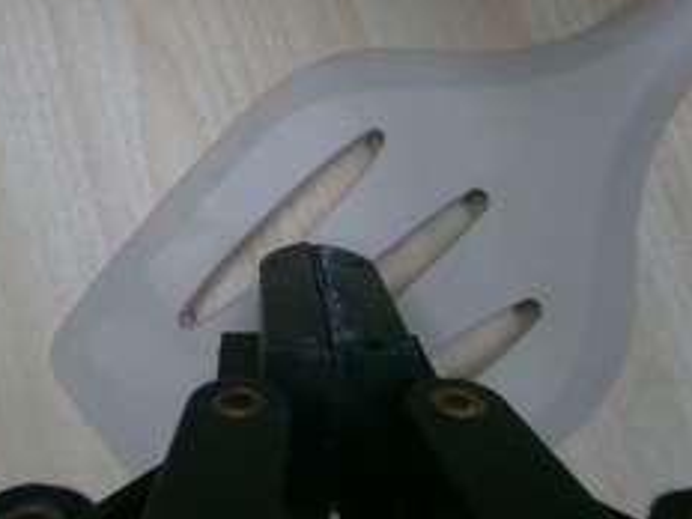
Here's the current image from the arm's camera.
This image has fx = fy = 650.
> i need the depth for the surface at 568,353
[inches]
Around 4.6 in.
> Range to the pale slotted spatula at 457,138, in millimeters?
Around 119 mm.
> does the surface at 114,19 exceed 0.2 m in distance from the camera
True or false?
False.
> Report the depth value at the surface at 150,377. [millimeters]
Around 115 mm.
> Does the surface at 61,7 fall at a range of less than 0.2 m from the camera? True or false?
True.
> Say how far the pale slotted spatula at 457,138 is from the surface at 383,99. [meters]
Around 0.015 m.
